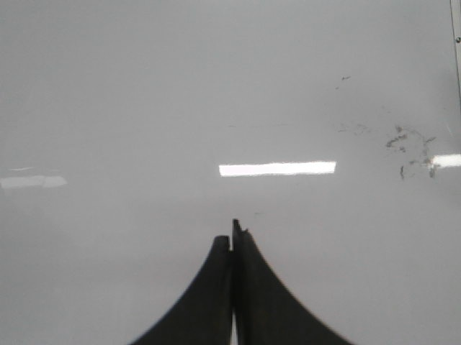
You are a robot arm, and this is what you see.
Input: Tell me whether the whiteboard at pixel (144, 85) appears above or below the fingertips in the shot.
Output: above
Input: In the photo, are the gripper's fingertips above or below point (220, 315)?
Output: above
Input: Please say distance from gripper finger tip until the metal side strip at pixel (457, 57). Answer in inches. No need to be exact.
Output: 16 inches
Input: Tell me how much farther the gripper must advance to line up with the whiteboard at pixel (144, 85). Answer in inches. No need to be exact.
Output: 12 inches
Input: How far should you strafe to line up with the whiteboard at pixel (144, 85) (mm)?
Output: 102 millimetres left
